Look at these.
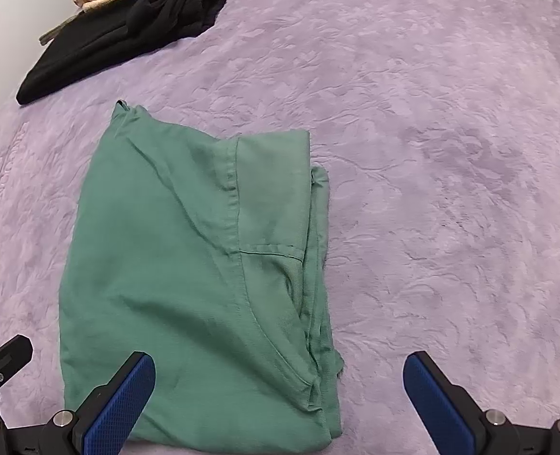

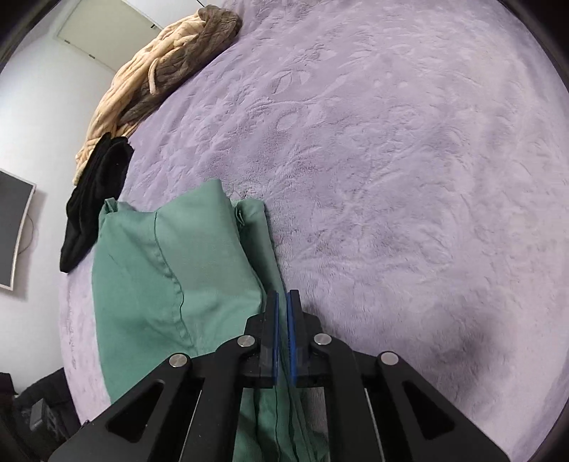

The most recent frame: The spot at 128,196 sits 30.9 centimeters from the camera.
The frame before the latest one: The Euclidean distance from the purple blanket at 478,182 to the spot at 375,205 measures 13.7 centimeters.
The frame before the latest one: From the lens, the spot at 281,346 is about 17.8 centimeters away.
